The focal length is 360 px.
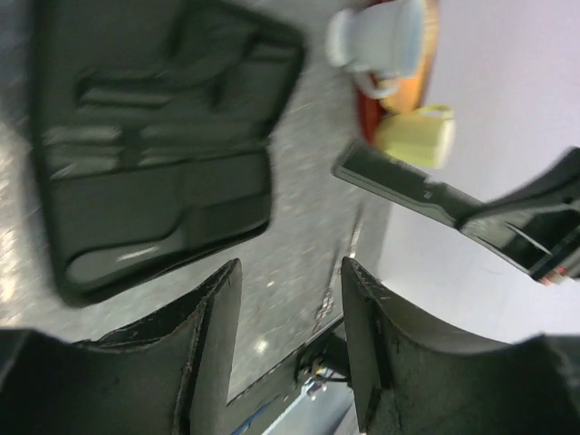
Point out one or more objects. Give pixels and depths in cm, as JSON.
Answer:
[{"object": "comb", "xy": [399, 186], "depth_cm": 26.4}, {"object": "pale cup", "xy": [381, 37], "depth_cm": 38.7}, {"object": "yellow cup", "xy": [417, 136], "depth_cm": 56.9}]

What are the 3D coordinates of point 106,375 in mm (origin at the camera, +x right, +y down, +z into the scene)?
(-26, 21, 48)

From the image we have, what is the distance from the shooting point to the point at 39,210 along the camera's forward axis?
21.4 cm

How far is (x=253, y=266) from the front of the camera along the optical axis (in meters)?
0.421

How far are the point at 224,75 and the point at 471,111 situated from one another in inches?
25.90

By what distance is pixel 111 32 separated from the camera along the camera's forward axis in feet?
0.617

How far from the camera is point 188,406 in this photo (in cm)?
7.3

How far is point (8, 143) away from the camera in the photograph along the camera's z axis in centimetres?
19.3

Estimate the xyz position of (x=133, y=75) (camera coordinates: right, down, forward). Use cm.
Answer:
(-9.8, -8.7, 21.3)

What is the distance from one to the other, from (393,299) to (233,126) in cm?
25.6

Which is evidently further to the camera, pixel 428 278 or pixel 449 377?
pixel 428 278

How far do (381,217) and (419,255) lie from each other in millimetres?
149

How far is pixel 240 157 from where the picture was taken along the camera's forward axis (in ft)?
1.118

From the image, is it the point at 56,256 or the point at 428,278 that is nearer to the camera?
the point at 56,256

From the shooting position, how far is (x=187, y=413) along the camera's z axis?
0.073 m

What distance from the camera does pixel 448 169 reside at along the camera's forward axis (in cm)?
79.1

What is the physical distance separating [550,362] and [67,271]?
260 millimetres

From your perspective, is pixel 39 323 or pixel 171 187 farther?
pixel 171 187
